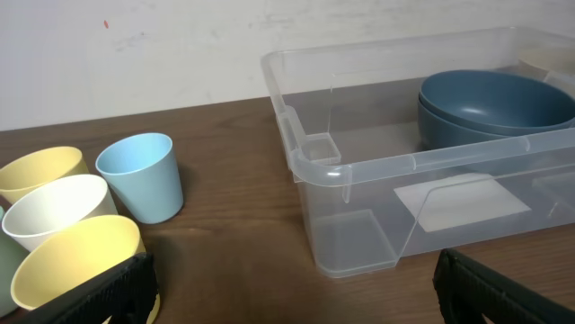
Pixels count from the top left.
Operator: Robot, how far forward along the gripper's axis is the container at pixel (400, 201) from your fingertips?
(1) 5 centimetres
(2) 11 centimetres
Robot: 2
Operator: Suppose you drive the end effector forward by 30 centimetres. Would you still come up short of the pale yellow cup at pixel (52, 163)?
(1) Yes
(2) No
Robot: 2
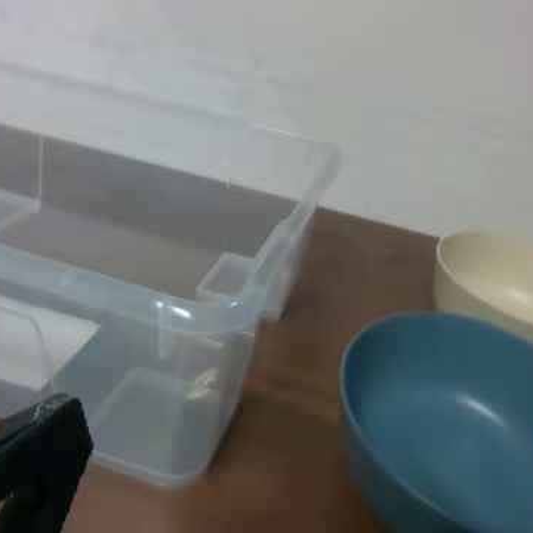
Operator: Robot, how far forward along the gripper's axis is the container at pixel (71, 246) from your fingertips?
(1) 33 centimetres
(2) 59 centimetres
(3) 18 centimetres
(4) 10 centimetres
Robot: 1
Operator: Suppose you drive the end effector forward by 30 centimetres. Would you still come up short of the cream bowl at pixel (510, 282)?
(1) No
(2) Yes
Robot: 2
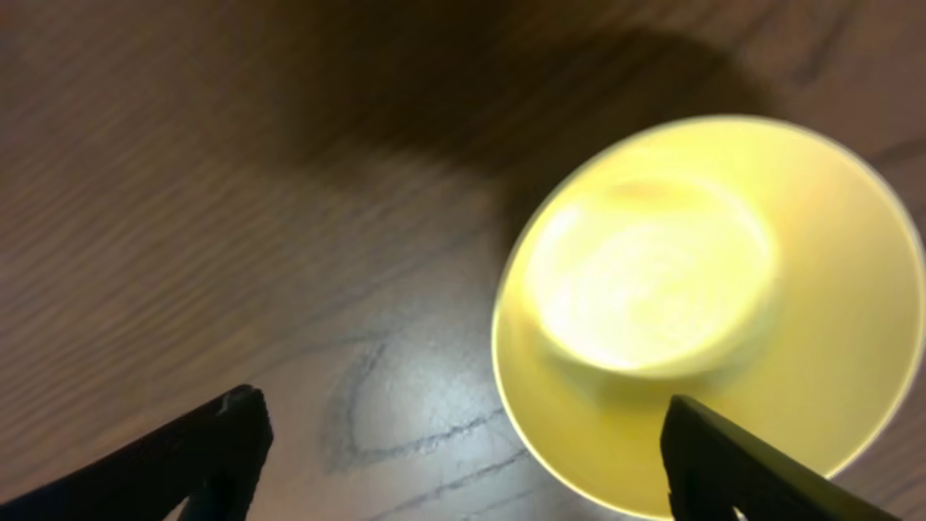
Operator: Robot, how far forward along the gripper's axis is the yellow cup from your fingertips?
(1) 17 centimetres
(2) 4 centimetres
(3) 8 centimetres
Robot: 3
